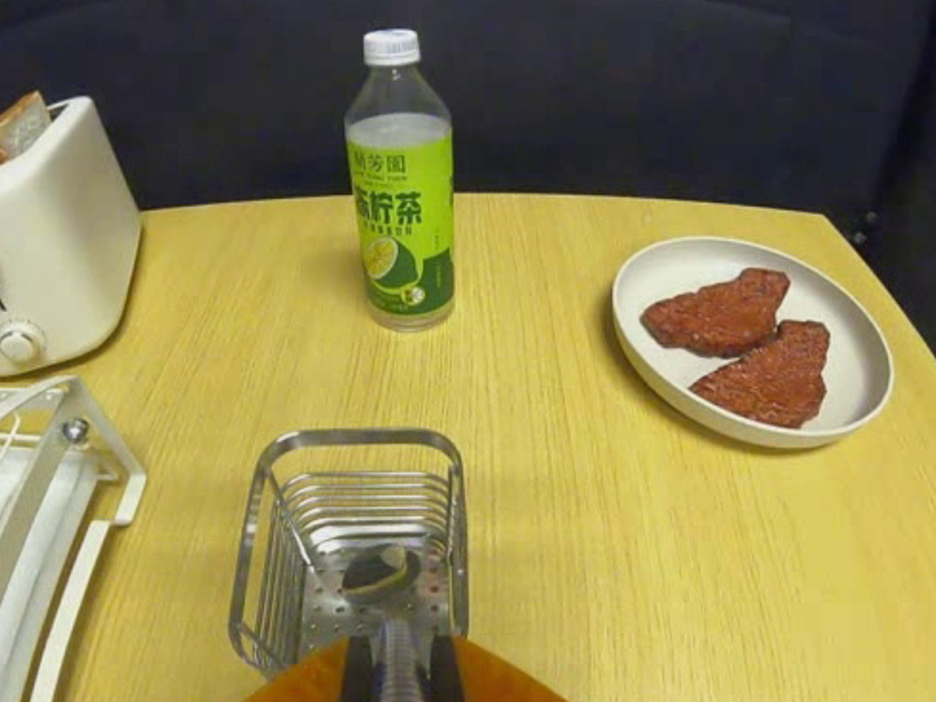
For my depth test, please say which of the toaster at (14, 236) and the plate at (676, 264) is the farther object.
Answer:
the plate
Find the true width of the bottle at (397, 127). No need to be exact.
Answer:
55 mm
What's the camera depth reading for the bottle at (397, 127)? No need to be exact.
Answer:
307 mm
